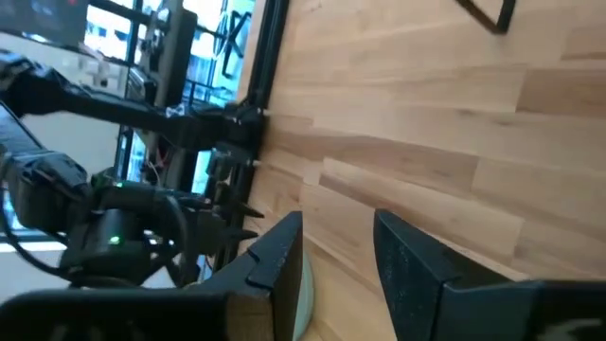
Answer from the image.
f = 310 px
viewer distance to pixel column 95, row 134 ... 2875 mm
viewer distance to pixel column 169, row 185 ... 1004 mm
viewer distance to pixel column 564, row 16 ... 253 mm
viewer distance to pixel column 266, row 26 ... 665 mm
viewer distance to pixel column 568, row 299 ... 36 mm
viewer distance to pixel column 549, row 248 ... 243 mm
